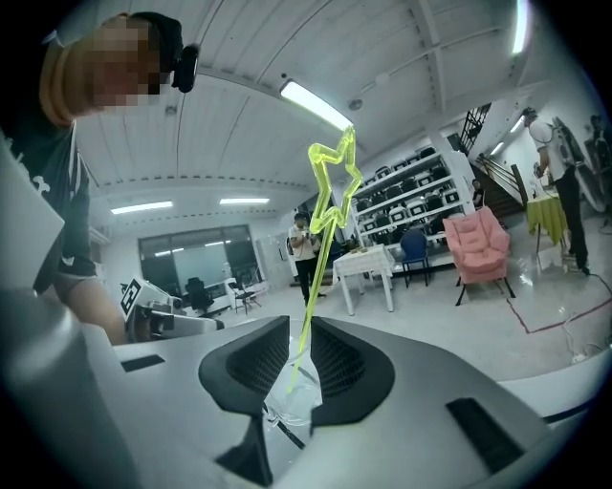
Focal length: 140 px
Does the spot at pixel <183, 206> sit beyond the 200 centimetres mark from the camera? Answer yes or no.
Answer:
Yes
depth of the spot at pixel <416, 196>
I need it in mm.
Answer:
Roughly 2275 millimetres from the viewpoint.
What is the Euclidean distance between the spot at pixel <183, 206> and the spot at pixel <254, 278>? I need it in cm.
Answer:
Straight line: 311.9 centimetres.
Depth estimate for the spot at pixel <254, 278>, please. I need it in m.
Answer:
Looks like 4.813 metres.
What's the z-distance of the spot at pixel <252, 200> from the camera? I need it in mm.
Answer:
Somewhere near 3263 millimetres.
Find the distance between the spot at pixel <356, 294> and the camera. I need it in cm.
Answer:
It's roughly 238.7 centimetres from the lens.
